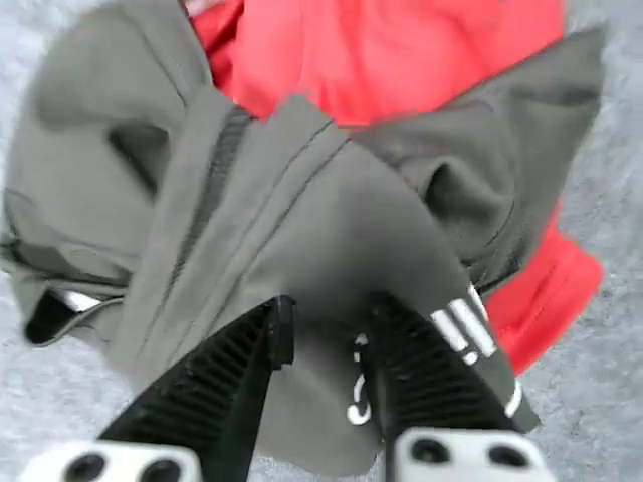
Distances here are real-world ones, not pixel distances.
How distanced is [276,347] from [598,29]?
0.492 ft

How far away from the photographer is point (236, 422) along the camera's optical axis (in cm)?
8.7

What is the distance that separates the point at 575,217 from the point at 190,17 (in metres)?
0.155

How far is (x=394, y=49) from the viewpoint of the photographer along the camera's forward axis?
157mm

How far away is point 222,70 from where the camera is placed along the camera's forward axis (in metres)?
0.160

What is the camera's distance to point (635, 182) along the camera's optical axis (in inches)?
6.57

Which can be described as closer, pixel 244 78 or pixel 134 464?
pixel 134 464

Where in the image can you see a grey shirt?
(301, 221)

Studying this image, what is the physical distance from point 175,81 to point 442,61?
0.297 feet

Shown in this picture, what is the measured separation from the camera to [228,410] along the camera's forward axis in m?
0.087

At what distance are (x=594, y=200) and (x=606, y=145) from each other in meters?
0.020

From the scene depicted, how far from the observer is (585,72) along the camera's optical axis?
5.91 inches

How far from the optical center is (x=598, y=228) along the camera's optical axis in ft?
0.570

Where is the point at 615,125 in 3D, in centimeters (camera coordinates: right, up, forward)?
(10.7, 3.9, 16.0)

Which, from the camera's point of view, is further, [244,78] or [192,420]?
[244,78]

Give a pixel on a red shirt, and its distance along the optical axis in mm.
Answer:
[372, 50], 157 mm

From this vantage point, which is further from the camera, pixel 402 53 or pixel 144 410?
pixel 402 53

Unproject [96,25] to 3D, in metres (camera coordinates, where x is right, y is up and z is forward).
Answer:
(-0.068, 0.067, 0.147)

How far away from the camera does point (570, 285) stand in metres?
0.178
